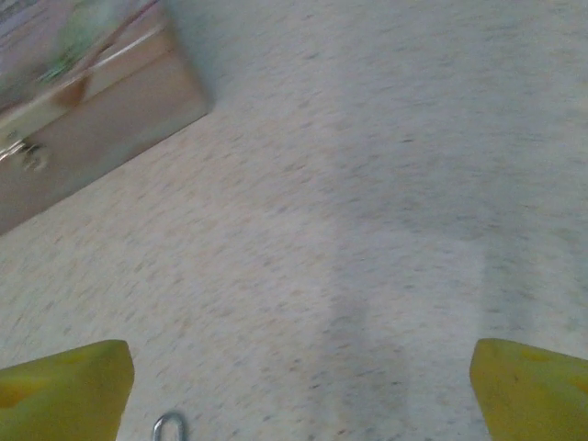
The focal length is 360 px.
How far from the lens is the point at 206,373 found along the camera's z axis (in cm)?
23.1

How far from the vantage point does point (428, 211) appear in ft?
0.788

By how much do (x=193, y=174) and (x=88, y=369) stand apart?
0.207m

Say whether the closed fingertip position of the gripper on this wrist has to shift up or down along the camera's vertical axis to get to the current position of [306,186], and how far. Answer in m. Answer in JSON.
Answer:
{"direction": "up", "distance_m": 0.061}

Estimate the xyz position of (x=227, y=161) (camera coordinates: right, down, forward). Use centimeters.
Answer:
(-5.1, -4.7, 26.9)

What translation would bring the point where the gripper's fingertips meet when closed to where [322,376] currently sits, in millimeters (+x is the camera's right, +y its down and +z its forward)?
(16, 59, 129)

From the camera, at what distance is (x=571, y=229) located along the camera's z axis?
0.740 feet

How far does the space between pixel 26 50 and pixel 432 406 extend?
1.041ft

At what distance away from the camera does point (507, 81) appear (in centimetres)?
25.7

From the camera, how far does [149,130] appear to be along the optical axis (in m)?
0.262

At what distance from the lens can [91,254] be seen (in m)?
0.263

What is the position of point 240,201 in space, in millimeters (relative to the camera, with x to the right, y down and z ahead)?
(-40, -16, 259)

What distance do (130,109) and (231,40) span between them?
11.3 centimetres

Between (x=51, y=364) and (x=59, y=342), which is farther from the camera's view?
(x=59, y=342)

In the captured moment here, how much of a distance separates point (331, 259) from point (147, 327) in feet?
0.437

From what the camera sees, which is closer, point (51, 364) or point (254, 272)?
point (51, 364)

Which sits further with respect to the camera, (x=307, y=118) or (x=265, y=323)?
(x=307, y=118)

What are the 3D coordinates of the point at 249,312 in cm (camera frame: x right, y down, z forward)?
(-3.0, 5.9, 23.8)

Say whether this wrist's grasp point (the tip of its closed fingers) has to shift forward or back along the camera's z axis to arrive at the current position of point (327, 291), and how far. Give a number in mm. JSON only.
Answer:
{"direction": "forward", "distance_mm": 142}

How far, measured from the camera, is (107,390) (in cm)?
8.4

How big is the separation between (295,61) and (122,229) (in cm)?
18.6

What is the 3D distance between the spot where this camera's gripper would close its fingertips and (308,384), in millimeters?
144

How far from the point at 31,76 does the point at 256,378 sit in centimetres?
22.3

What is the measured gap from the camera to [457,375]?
212mm

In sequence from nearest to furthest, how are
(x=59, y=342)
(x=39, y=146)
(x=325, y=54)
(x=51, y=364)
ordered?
(x=51, y=364) < (x=39, y=146) < (x=59, y=342) < (x=325, y=54)

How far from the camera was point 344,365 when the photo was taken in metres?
0.222

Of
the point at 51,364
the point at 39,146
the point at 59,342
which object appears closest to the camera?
the point at 51,364
